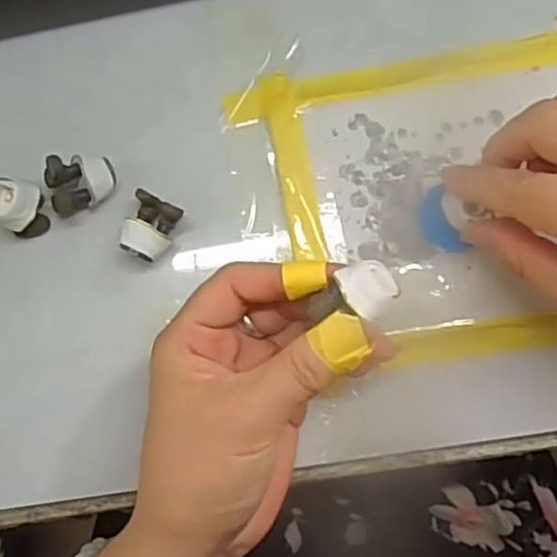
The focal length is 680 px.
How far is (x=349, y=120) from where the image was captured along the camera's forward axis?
308 millimetres

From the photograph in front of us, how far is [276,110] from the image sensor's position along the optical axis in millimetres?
310

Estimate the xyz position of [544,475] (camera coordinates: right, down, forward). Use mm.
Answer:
(161, 120, 431)

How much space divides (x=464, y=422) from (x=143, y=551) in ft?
0.477

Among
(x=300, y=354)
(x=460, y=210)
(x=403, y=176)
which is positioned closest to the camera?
(x=300, y=354)

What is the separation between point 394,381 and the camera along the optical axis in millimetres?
299

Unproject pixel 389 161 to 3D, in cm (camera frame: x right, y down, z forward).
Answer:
(4.9, -5.3, 30.7)

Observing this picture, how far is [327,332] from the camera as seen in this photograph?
0.774 feet

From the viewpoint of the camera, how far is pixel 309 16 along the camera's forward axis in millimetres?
318

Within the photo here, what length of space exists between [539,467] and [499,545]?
0.173 feet

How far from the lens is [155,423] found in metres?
0.253

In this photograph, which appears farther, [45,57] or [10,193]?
[45,57]

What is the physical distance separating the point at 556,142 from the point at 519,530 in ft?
0.914

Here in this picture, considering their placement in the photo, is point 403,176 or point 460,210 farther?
point 403,176

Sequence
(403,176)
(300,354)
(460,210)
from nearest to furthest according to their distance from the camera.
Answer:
(300,354)
(460,210)
(403,176)

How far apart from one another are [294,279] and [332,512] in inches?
8.23

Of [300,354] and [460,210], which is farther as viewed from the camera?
[460,210]

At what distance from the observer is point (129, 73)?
0.323 metres

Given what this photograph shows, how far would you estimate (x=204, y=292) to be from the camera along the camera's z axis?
258 millimetres

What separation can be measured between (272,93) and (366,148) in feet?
0.165

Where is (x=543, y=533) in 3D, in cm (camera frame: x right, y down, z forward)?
(15.8, 15.3, 42.4)

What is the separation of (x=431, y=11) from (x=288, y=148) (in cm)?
9.3

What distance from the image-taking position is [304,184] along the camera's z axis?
304 millimetres
